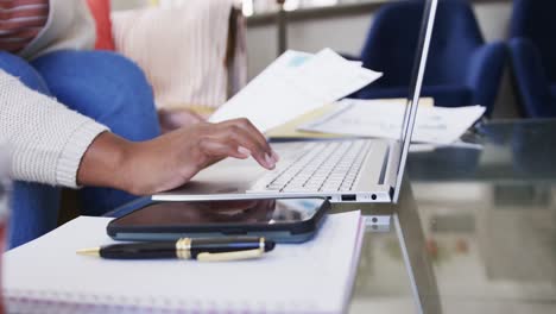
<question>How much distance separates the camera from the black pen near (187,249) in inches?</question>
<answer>22.2 inches.</answer>
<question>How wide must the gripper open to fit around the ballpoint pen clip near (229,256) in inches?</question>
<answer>0.2 inches.</answer>
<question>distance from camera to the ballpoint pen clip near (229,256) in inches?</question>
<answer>21.7 inches.</answer>
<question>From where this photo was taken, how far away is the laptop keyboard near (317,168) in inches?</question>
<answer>36.6 inches.</answer>
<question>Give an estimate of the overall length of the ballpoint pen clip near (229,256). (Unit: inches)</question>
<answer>1.6 inches.</answer>
